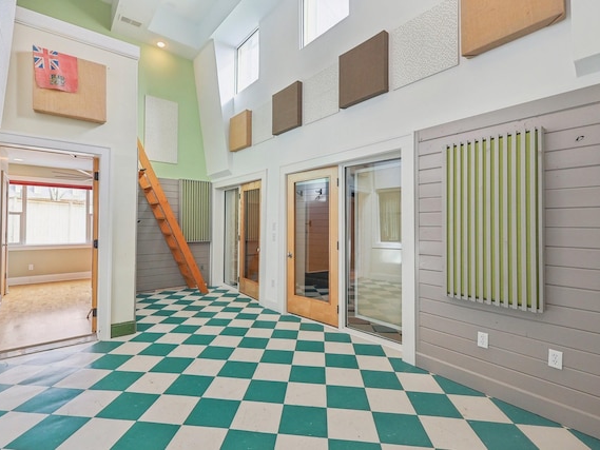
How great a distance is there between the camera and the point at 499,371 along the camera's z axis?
7.95 feet

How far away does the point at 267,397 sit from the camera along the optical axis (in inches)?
91.7

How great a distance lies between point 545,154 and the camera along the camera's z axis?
87.0 inches

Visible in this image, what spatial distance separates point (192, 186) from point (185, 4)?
337 centimetres

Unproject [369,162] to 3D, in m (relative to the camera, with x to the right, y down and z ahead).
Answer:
(0.82, -0.74, 3.62)

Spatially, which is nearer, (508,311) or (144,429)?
(144,429)

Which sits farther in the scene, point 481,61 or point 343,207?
point 343,207

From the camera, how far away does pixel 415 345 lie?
116 inches

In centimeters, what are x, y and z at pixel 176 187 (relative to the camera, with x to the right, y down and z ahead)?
(-258, -79, 619)

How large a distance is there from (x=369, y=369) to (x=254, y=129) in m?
4.05

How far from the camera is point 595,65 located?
6.46ft

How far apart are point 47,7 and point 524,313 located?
793 centimetres

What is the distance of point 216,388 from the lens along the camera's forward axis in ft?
8.04

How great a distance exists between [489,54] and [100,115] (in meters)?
3.84

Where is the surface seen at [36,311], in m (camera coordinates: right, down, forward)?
(-4.02, 1.32, 4.43)

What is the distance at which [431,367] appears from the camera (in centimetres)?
282

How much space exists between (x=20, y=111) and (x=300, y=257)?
362 cm

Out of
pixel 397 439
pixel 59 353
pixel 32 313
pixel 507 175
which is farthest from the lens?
pixel 32 313

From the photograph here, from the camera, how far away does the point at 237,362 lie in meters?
2.94

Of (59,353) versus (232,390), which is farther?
(59,353)

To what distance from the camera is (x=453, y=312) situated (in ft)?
8.87

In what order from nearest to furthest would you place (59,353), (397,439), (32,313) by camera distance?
1. (397,439)
2. (59,353)
3. (32,313)

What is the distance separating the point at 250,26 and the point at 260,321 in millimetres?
4950
